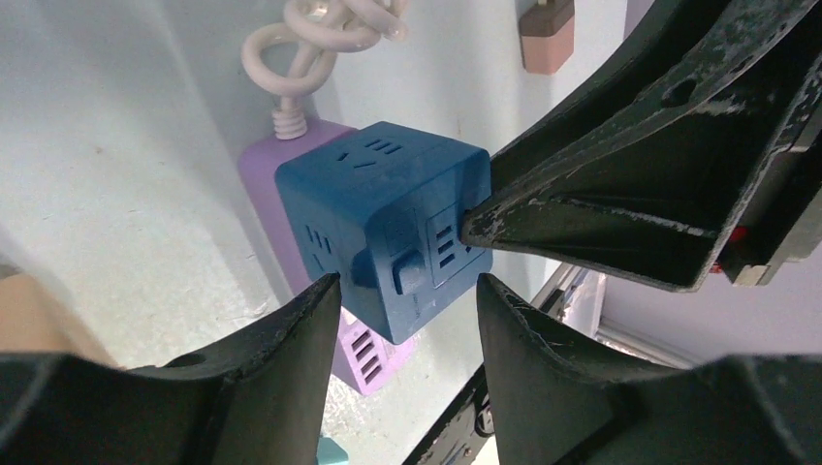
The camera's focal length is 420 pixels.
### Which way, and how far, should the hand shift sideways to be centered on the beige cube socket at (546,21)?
About 3.9 inches right, I think.

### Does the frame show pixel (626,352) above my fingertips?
No.

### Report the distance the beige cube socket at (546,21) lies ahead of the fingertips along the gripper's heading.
Around 9.0 inches forward.

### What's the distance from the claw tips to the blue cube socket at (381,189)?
1.4 inches away.

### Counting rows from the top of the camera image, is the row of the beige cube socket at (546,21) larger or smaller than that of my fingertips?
The row number is smaller for the beige cube socket at (546,21).

